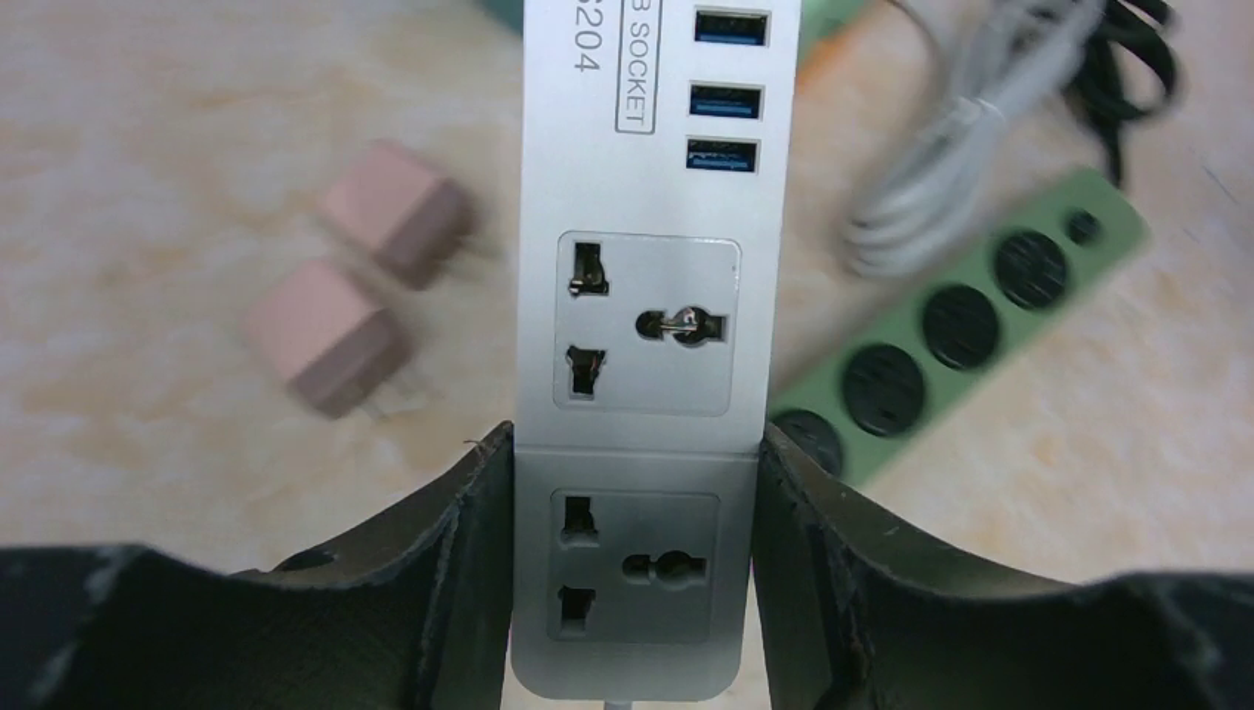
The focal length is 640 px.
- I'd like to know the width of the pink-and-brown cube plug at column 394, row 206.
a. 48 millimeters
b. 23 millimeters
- a.
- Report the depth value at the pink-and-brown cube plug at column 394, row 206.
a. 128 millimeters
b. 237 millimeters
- b.
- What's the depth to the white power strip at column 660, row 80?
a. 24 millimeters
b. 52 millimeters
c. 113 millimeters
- c.
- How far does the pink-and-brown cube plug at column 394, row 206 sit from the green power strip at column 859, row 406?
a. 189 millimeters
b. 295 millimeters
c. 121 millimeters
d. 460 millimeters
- a.
